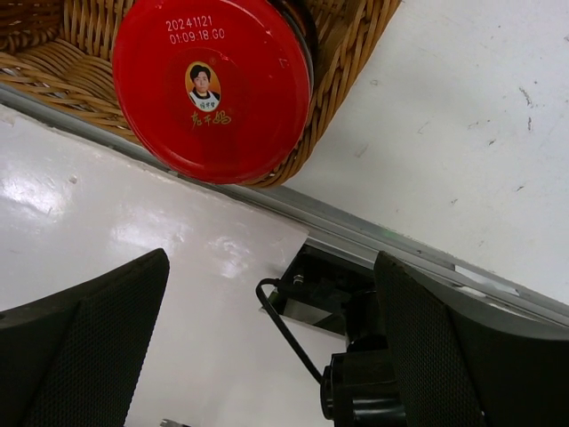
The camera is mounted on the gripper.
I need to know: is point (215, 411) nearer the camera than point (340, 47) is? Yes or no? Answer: no
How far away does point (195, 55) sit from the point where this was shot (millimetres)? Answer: 105 millimeters
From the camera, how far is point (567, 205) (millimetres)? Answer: 282 millimeters
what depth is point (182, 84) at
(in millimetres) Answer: 111 millimeters
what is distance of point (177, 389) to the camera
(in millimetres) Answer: 551 millimeters
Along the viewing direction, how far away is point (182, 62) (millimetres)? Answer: 107 millimeters
